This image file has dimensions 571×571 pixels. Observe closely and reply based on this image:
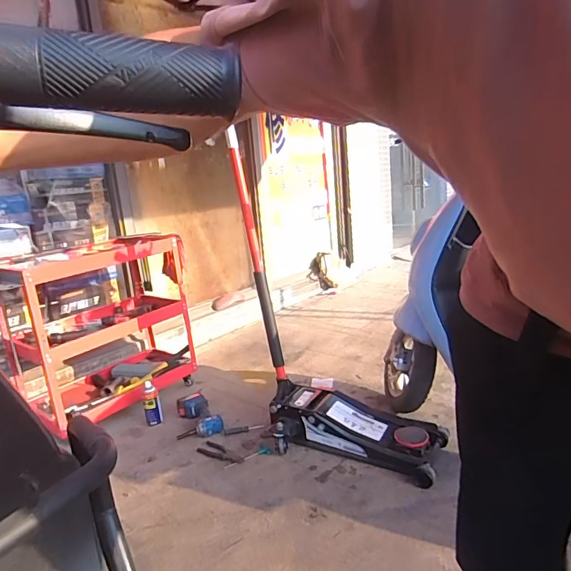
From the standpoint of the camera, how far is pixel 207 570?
1124 mm

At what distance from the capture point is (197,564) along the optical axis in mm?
1143

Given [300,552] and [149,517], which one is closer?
[300,552]

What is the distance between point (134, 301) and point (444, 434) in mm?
1527

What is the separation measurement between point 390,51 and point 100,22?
7.888 ft

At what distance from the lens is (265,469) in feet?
4.841

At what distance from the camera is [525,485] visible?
0.590 metres

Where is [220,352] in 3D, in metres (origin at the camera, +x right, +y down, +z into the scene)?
(-0.373, 0.383, 2.521)

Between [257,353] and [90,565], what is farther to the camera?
[257,353]

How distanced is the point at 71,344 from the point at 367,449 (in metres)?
1.127

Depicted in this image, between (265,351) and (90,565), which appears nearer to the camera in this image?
(90,565)

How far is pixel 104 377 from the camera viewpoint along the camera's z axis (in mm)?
2068

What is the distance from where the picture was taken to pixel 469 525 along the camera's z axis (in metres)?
0.630

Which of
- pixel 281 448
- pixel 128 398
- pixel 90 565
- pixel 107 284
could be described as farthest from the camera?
pixel 107 284

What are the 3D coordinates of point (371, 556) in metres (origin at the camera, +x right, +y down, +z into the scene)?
(0.218, 0.687, 1.116)

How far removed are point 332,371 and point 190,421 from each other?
70.4 centimetres

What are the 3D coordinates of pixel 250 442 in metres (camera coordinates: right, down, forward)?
(-0.131, 0.584, 1.638)

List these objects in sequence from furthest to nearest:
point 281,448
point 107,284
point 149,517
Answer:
point 107,284, point 281,448, point 149,517

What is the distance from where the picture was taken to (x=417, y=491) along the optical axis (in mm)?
1295

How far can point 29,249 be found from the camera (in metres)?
2.001

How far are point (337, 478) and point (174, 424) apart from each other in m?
0.726

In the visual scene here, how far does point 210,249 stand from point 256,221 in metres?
1.191

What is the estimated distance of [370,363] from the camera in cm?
213.8
